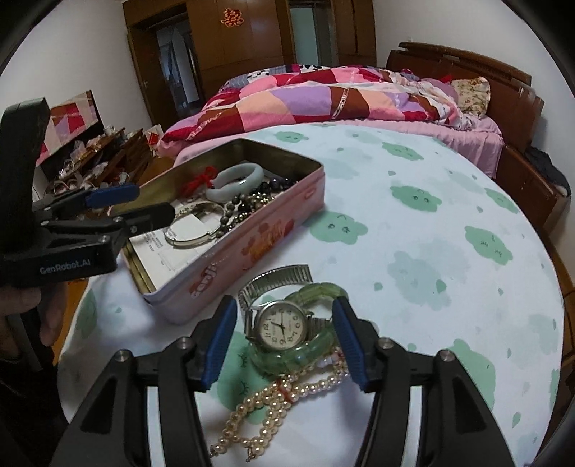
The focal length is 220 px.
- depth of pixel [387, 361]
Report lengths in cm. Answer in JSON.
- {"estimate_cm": 6.5}
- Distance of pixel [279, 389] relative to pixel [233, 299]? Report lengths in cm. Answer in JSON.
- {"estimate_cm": 6.3}
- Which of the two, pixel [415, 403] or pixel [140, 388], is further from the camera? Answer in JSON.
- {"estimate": "pixel [415, 403]"}
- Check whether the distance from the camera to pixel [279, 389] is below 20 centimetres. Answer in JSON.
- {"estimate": true}
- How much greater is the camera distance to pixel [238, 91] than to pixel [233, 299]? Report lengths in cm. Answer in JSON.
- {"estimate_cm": 99.0}
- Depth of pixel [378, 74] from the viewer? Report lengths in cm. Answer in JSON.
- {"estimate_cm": 100.1}
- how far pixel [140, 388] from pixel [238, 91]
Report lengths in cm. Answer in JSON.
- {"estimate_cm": 146.3}
